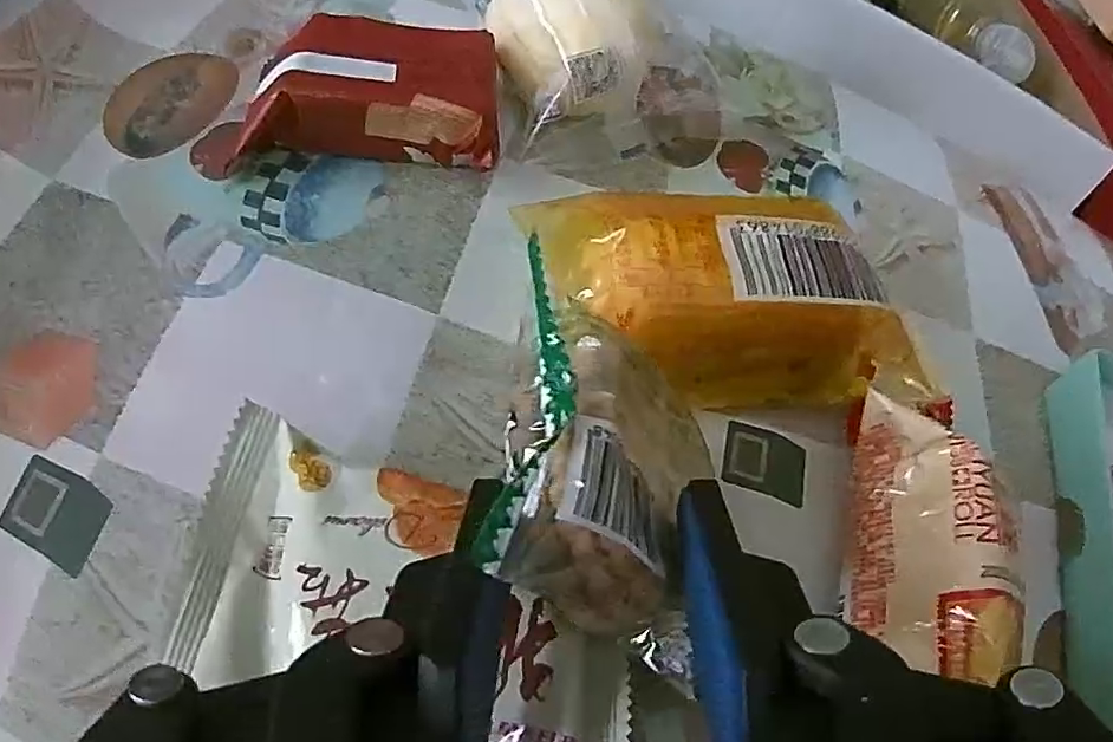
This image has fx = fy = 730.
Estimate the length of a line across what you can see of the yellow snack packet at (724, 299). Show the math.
Actual size ≈ 5.3 cm
Endpoints: (724, 196), (724, 408)
Size in the image = 408 - 196 = 212 px
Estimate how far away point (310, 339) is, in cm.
16.3
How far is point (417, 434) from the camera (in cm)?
15.8
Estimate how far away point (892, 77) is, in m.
0.330
